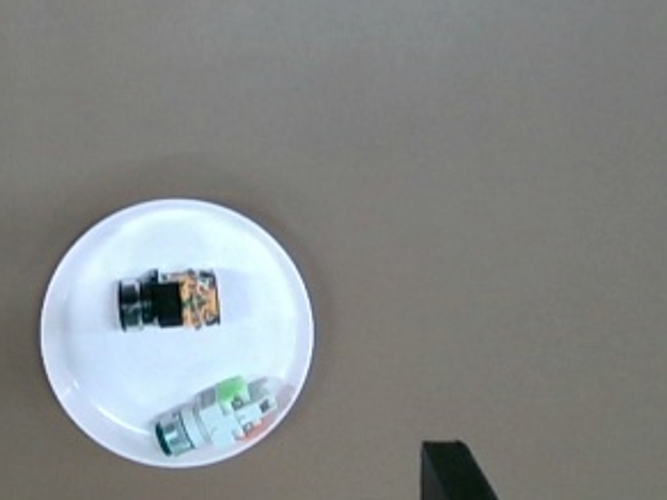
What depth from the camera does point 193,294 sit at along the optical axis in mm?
587

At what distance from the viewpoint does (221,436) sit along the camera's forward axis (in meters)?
0.601

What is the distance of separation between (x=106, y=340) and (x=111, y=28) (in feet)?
0.706

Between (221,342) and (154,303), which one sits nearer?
(154,303)

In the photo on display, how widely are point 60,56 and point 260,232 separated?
0.181m

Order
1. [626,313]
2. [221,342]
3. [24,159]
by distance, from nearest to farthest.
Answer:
1. [24,159]
2. [221,342]
3. [626,313]

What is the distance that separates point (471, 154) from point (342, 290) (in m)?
0.129

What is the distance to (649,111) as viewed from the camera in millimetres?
639

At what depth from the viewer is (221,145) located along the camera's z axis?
1.973 ft

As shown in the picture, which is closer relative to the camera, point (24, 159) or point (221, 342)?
point (24, 159)

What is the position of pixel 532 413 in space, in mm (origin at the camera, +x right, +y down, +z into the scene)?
(138, 114, 670)

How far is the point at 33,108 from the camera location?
57.8 cm

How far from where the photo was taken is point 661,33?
0.629 meters

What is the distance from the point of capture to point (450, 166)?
62.7cm

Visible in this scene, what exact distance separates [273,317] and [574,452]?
0.782ft

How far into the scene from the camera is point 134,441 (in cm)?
62.1

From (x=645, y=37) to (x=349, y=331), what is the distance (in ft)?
0.945

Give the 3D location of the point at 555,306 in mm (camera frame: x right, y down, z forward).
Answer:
(153, 37, 657)

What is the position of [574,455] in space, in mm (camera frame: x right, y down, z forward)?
(168, 144, 680)

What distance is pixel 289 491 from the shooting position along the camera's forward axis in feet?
2.154

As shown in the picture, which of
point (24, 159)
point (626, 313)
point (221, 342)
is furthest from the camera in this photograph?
point (626, 313)

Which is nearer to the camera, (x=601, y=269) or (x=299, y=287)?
(x=299, y=287)

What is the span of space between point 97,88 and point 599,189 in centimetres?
35.5
